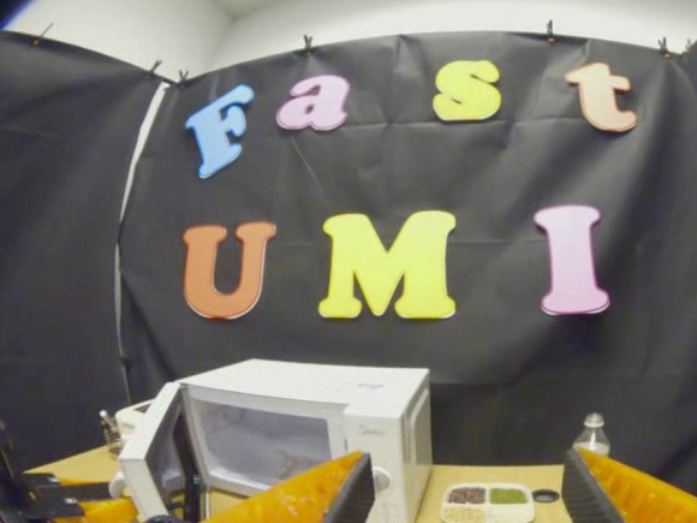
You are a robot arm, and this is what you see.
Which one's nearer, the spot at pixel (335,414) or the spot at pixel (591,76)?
the spot at pixel (335,414)
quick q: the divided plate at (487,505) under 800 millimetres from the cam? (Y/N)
Y
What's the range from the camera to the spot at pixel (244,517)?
about 87 millimetres
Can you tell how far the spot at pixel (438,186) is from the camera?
about 936 millimetres
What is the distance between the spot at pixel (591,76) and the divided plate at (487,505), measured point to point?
about 1229 millimetres
